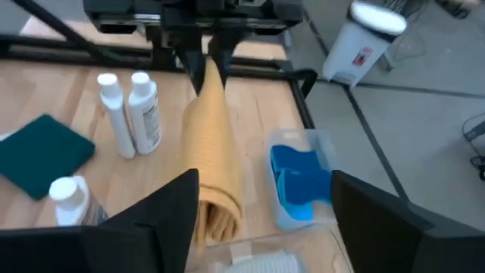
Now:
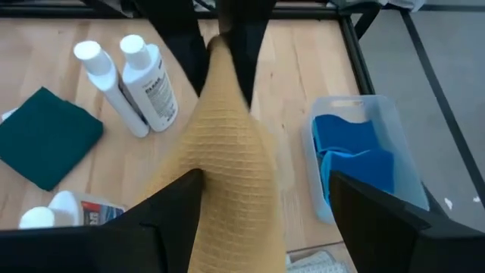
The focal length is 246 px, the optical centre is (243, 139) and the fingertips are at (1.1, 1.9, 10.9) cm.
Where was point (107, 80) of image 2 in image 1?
[116, 103]
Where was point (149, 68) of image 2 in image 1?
[148, 97]
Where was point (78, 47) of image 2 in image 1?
[100, 77]
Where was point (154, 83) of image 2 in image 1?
[150, 109]
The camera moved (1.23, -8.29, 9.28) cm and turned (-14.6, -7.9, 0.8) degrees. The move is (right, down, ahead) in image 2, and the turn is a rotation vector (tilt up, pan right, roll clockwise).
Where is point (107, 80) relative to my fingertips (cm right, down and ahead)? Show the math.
Same point in image 1: (116, 103)
Lens distortion: small
Without the rotation = (116, 103) rotated by (14.6, 7.9, -0.8) degrees = (148, 41)
Shift in x = 148 - 107 = 41 px
Pixels from centre = 148 - 243 = -95 px
Depth = (focal length * move right - pixels from centre * move ahead) / shift = (246 * 1.23 - (-95) * 9.28) / 41 = (302.58 - (-881.6)) / 41 = 1184.18 / 41 = 28.9 cm
Right of the camera: about -16.2 cm
Down from the camera: about -6.9 cm
From the fingertips = (right, down, depth) - fingertips = (-16.2, -6.9, 28.9) - (1.1, 1.9, 10.9) = (-17.3, -8.8, 18.0) cm
Between the fingers? no
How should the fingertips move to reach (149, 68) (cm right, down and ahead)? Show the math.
Same point in image 1: (148, 97)
Lens distortion: small
Without the rotation = (148, 97) rotated by (14.6, 7.9, -0.8) degrees = (179, 33)
Shift in y = 33 - 68 = -35 px
Pixels from centre = 33 - 139 = -106 px
Depth = (focal length * move down - pixels from centre * move ahead) / shift = (246 * (-8.29) - (-106) * 9.28) / (-35) = (-2039.34 - (-983.68)) / (-35) = -1055.66 / (-35) = 30.2 cm
Right of the camera = (x - centre x) * depth / focal length = (149 - 243) * 30.2 / 246 = -11.5 cm
Down from the camera = (y - centre y) * depth / focal length = (68 - 139) * 30.2 / 246 = -8.7 cm
From the fingertips = (right, down, depth) - fingertips = (-11.5, -8.7, 30.2) - (1.1, 1.9, 10.9) = (-12.6, -10.6, 19.3) cm
Between the fingers? no
